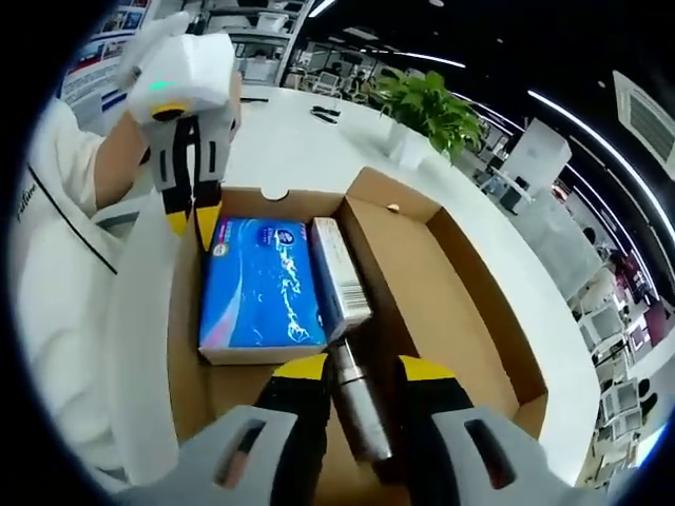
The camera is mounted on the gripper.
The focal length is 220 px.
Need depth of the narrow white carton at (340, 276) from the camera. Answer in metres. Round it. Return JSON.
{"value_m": 0.19}
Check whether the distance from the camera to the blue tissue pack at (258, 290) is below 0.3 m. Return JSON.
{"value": true}
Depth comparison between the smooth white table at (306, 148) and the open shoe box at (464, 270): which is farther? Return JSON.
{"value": "smooth white table"}
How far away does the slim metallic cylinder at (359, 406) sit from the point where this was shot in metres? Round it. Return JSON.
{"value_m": 0.15}
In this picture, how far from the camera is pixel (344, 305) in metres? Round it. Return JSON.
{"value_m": 0.17}
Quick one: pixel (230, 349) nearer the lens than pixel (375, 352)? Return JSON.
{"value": true}
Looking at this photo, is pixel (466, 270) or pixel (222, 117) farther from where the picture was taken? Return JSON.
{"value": "pixel (466, 270)"}
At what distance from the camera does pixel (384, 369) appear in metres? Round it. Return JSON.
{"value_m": 0.16}
